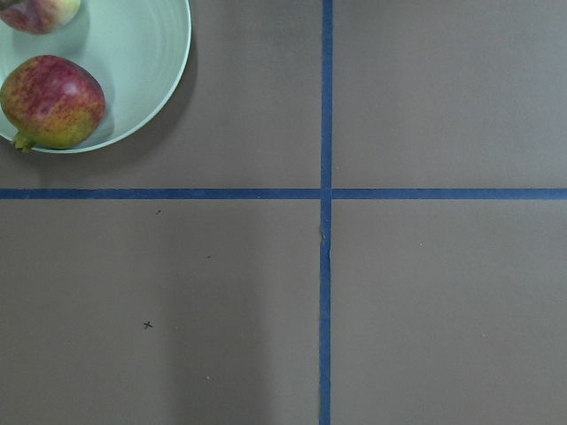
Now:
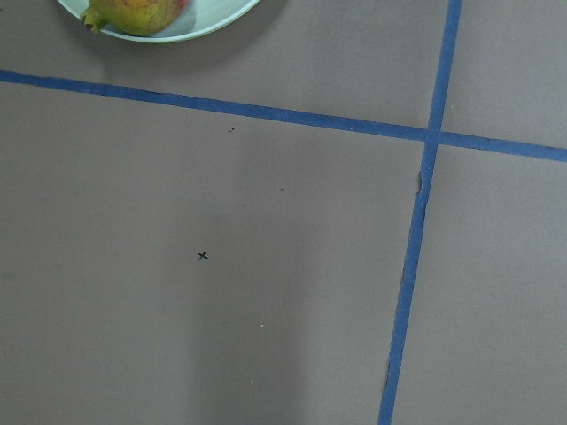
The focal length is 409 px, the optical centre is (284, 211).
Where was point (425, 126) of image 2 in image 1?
[318, 186]
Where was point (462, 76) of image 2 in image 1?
[342, 142]
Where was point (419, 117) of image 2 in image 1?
[312, 179]
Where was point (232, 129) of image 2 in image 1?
[158, 211]
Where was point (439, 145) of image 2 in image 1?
[332, 200]
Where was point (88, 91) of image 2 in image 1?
[28, 196]
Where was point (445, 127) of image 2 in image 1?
[334, 185]
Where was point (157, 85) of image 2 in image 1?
[88, 183]
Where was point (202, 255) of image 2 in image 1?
[147, 324]
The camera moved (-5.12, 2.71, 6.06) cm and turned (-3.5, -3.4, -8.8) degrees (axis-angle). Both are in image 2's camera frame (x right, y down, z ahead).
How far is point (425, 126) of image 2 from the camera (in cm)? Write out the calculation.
Match in image 1: (318, 186)
Lens distortion: small
With the camera's turn undone = (318, 186) rotated by (3.5, 3.4, 8.8) degrees = (348, 168)
Shift in x = 348 − 425 = -77 px
Pixels from centre = 348 − 284 = 64 px
Depth = (focal length × move right − pixels from centre × move ahead) / shift = (409 × (-5.12) − 64 × 6.06) / (-77) = (-2094.08 − 387.84) / (-77) = -2481.92 / (-77) = 32.2 cm
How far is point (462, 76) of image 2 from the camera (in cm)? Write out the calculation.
Match in image 1: (342, 142)
Lens distortion: small
With the camera's turn undone = (342, 142) rotated by (3.5, 3.4, 8.8) degrees = (380, 127)
Shift in x = 380 − 462 = -82 px
Pixels from centre = 380 − 284 = 96 px
Depth = (focal length × move right − pixels from centre × move ahead) / shift = (409 × (-5.12) − 96 × 6.06) / (-82) = (-2094.08 − 581.76) / (-82) = -2675.84 / (-82) = 32.6 cm
